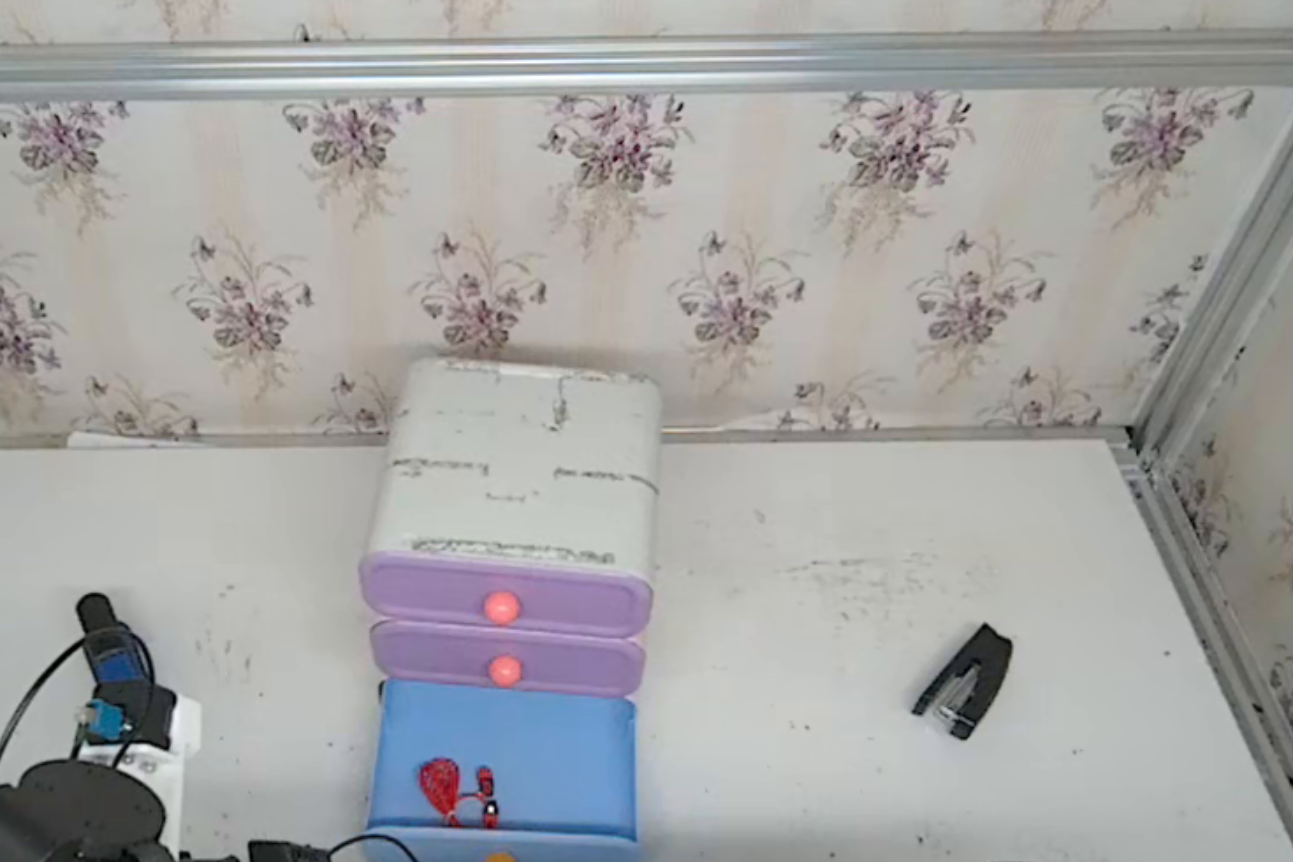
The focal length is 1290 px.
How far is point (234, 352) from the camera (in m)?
1.194
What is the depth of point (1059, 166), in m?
1.070
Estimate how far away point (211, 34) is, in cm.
97.1
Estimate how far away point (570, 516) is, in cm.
89.0
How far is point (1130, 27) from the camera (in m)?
0.977
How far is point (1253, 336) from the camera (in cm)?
114.1
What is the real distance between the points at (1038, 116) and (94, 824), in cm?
92.5
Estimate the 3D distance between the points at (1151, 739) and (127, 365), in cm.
94.5
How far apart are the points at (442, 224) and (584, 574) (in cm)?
40.2
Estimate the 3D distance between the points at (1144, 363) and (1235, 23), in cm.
34.0
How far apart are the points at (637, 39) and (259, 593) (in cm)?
54.6
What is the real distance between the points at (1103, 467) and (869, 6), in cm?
51.7
